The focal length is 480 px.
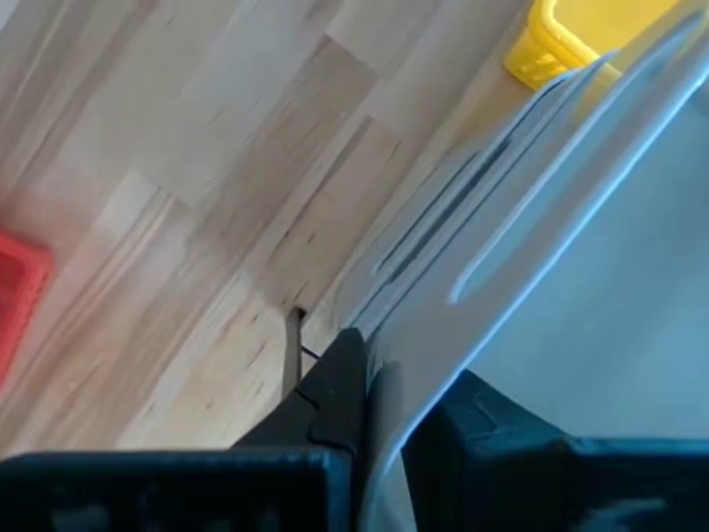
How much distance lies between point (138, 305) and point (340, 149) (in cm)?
14.2

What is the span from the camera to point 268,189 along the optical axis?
266mm

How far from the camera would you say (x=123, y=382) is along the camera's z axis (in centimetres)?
26.4

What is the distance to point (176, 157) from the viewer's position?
0.255 meters

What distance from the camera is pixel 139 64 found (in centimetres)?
24.5

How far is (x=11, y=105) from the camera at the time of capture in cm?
23.6

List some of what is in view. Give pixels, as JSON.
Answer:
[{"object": "top grey-white basket", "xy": [619, 222]}]

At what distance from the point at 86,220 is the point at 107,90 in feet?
0.227

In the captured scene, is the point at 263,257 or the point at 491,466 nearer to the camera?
the point at 491,466

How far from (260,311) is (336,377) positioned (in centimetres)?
20.0

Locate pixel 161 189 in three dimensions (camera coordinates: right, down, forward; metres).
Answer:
(-0.104, -0.041, 0.255)

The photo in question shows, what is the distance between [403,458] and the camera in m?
0.089

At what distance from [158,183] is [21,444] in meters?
0.166

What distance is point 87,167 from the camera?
0.810 ft

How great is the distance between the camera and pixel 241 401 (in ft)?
0.912

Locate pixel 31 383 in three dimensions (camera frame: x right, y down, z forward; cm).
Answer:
(-17.9, 6.5, 25.5)

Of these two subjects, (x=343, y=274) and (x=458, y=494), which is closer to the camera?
(x=458, y=494)

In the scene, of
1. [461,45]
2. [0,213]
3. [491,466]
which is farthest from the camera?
[461,45]
